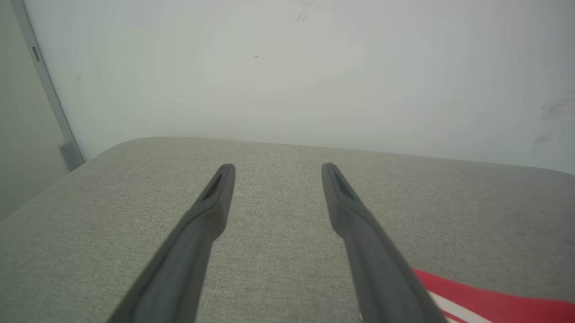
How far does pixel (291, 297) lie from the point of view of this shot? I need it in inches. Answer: ~8.0 inches
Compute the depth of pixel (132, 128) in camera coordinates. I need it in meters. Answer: ~0.695 meters
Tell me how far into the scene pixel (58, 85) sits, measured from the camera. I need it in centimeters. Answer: ~65.0 centimeters
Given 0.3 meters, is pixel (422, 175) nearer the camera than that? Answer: no
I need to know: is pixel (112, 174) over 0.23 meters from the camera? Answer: yes
